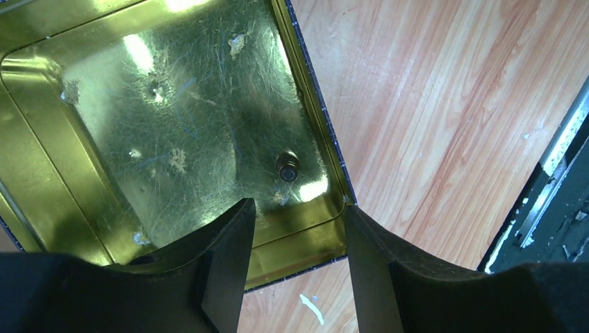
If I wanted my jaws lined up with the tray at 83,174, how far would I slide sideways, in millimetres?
Left: 140 mm
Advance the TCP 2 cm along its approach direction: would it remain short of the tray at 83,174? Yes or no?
Yes
